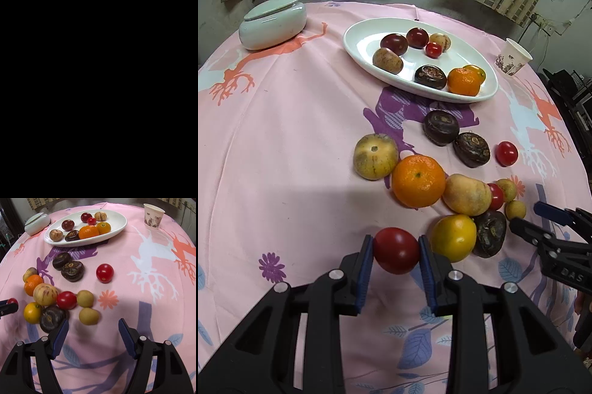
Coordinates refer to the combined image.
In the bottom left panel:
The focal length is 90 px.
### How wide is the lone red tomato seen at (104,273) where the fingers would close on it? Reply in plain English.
1.1 in or so.

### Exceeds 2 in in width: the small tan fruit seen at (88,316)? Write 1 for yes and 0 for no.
0

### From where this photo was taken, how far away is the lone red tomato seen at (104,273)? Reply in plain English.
Its depth is about 5.6 in.

